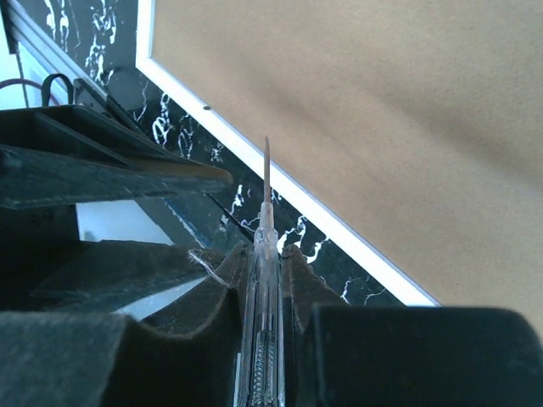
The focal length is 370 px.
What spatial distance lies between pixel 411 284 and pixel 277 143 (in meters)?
0.14

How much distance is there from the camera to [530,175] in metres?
0.17

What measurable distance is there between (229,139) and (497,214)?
207mm

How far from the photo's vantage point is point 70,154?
14.8 centimetres

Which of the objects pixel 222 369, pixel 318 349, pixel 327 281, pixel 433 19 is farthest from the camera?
pixel 327 281

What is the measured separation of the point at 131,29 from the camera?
392 mm

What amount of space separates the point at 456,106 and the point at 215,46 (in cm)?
18.7

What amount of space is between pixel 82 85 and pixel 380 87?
17.64 inches

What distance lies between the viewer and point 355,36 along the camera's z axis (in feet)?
0.69

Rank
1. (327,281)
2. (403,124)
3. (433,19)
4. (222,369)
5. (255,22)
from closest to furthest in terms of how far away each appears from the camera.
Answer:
(222,369)
(433,19)
(403,124)
(255,22)
(327,281)

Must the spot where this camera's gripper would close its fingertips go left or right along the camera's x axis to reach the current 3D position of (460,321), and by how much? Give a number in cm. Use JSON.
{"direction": "right", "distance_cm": 1.9}

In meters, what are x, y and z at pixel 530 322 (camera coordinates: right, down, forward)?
(0.146, 0.067, 0.199)

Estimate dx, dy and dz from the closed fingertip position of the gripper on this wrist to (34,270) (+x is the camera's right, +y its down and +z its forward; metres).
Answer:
(-0.098, 0.009, 0.008)

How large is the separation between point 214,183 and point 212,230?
0.29m

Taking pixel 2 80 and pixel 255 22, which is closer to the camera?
pixel 255 22

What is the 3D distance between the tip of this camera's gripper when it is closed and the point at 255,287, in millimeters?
31

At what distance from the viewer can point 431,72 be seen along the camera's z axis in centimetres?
19.0

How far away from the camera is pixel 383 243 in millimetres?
249

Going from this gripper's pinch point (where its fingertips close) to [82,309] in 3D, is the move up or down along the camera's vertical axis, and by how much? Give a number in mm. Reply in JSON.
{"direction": "down", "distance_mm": 21}

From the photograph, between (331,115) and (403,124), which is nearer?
(403,124)

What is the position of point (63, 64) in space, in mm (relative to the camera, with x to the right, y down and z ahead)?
(-302, -201, 543)

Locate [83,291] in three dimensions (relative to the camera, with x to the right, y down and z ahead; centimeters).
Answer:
(-7.2, 3.4, 14.3)

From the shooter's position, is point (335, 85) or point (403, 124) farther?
point (335, 85)

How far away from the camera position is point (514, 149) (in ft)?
0.58

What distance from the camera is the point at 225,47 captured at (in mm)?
283

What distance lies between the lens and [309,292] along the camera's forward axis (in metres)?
0.09

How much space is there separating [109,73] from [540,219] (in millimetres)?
468
